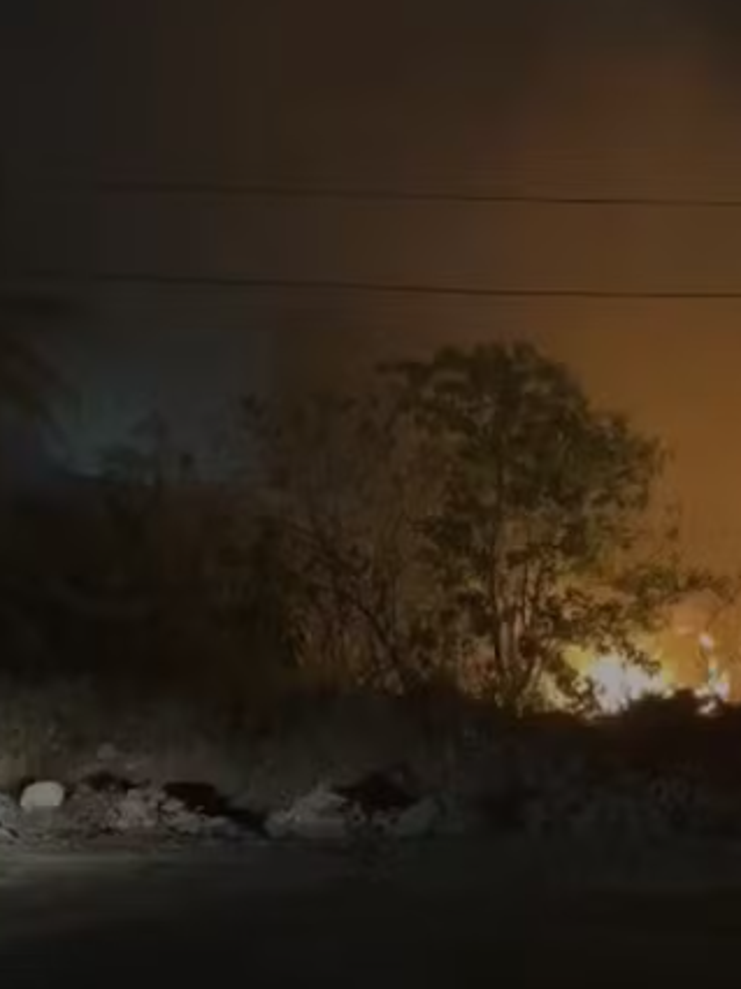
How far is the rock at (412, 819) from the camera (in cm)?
1403.1
